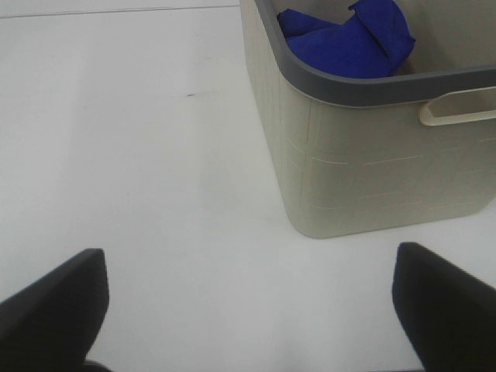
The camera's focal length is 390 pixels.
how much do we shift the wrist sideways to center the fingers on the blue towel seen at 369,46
right 14.4 cm
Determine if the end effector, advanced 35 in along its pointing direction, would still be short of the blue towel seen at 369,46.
nope
